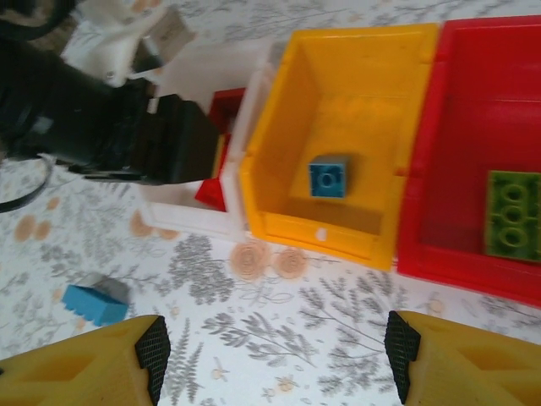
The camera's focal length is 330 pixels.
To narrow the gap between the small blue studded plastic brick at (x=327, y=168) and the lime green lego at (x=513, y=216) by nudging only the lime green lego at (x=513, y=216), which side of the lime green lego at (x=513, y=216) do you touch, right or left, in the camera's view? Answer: right
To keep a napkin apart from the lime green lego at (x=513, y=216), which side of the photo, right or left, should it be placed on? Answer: left
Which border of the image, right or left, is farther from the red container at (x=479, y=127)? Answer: left
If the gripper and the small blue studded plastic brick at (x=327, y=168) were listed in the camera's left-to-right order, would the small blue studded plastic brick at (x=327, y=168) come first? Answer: no
